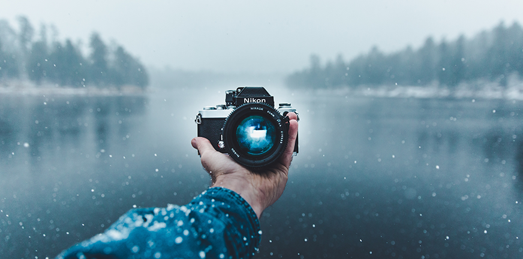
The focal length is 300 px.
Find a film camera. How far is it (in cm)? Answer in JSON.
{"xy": [248, 126], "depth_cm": 43.8}
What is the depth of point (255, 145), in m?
0.44
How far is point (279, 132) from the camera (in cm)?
41.8
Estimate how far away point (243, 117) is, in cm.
42.8
